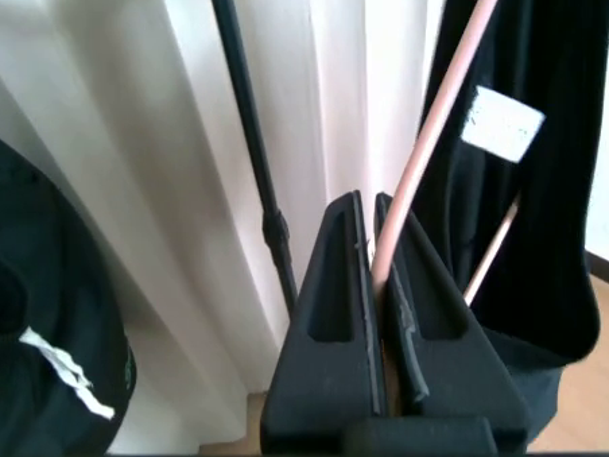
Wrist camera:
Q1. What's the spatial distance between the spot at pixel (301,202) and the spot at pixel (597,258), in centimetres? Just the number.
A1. 107.8

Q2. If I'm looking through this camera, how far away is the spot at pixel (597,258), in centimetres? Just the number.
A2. 136.2

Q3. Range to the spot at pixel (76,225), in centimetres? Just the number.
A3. 53.0

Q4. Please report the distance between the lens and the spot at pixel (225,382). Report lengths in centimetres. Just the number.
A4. 102.6

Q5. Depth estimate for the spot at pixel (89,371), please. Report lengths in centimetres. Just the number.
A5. 48.6

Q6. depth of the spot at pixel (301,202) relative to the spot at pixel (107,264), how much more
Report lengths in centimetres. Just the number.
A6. 27.0

